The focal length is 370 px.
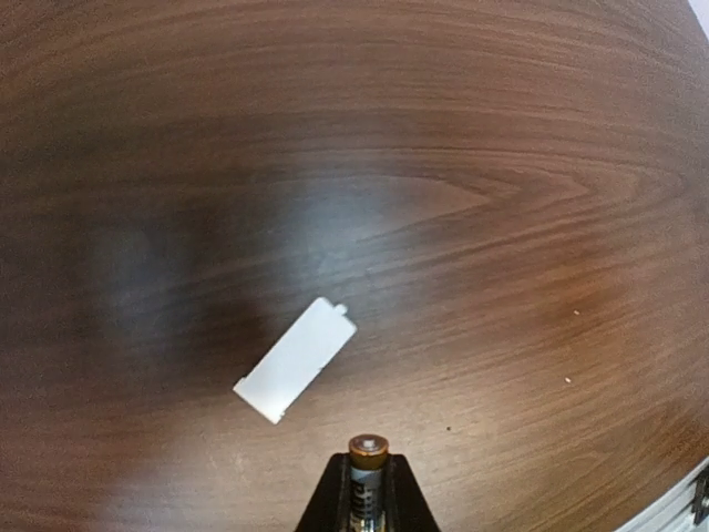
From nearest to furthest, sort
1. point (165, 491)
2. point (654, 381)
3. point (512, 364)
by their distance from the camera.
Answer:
point (165, 491), point (512, 364), point (654, 381)

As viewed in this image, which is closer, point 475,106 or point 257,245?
point 257,245

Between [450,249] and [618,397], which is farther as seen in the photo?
[618,397]

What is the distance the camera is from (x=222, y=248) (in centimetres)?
16.9

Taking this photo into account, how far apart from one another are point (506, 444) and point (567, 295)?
9.7cm

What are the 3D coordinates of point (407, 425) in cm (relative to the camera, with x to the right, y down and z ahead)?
(2.2, 7.6, 18.1)

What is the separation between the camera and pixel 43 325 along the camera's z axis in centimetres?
14.7

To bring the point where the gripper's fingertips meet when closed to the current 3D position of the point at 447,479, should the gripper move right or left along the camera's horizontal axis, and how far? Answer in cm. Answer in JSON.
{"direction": "right", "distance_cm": 4.5}

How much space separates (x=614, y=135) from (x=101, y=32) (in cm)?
36.6

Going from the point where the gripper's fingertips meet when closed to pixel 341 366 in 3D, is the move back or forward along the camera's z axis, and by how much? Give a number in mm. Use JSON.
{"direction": "forward", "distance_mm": 84}

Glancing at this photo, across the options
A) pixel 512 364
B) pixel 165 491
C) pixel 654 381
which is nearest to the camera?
pixel 165 491

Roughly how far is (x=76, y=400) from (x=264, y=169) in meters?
0.158

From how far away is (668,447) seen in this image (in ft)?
0.741

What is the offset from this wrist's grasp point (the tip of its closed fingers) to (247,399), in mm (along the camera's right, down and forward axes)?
(-57, 5, 73)

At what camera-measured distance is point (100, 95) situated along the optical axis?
0.523 ft

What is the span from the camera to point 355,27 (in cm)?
19.1

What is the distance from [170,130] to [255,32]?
0.076 m

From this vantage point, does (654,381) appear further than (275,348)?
Yes

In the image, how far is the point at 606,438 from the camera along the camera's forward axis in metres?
0.209

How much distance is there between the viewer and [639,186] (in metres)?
0.229

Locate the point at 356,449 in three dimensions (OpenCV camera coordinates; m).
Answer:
(-0.002, 0.043, 0.088)

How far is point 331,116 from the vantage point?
184 millimetres

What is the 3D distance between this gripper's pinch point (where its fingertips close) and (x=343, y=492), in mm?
21

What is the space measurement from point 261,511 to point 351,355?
0.098m

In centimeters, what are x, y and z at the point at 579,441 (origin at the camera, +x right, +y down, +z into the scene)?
(14.4, 10.9, 20.4)

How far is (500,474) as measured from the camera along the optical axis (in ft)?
0.626

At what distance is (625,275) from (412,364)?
0.554 ft
